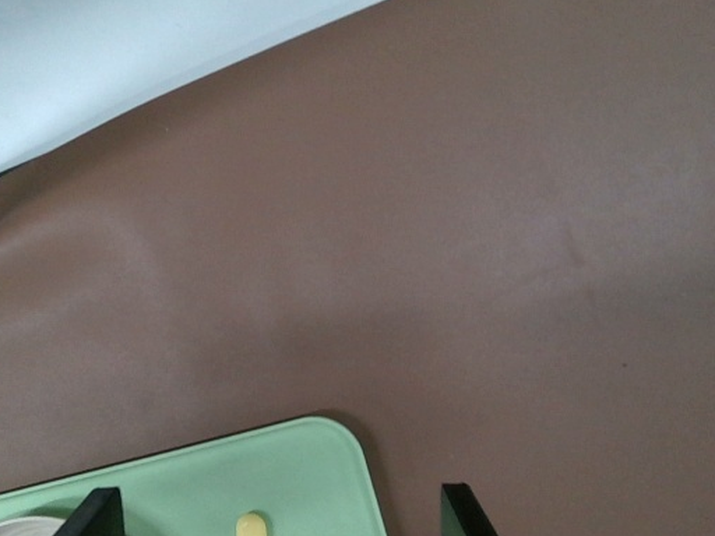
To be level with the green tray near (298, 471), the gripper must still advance 0.206 metres.
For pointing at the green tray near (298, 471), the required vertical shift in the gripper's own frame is down.
